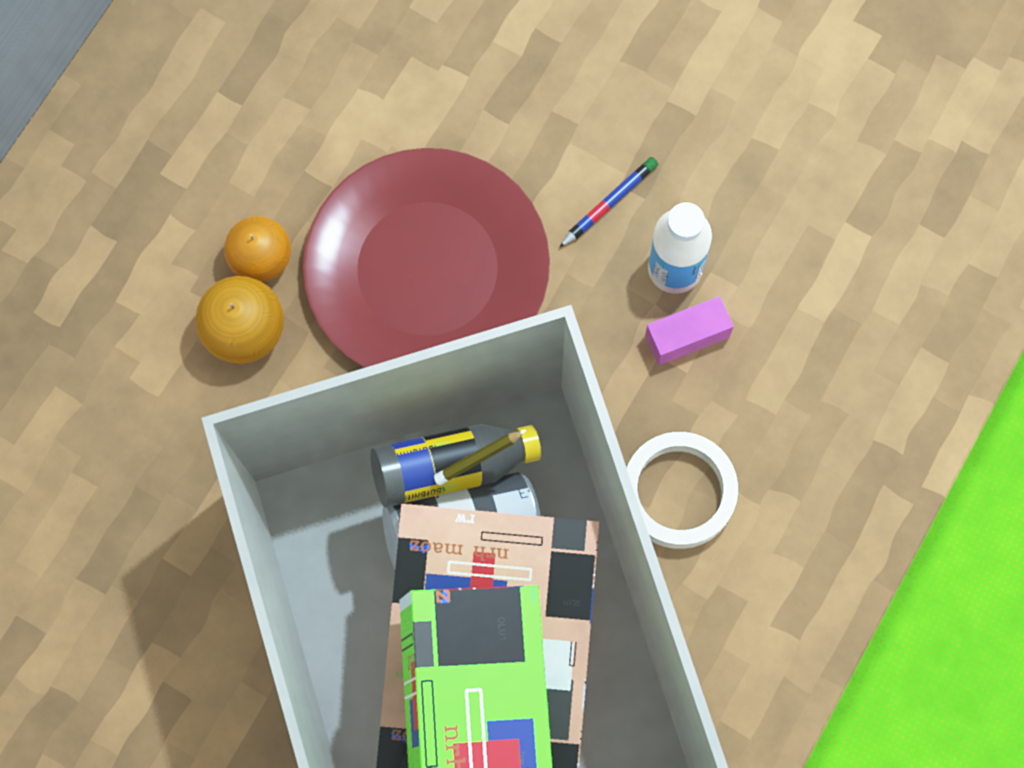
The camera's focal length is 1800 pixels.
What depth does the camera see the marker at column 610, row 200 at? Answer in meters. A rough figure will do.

1.7

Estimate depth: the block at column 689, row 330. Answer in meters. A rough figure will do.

1.6

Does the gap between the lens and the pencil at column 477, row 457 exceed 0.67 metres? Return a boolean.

True

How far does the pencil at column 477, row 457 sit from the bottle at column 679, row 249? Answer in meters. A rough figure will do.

0.3

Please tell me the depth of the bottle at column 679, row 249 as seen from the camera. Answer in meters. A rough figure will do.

1.5

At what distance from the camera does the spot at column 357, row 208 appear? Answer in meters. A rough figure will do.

1.7

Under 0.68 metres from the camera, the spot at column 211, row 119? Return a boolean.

False

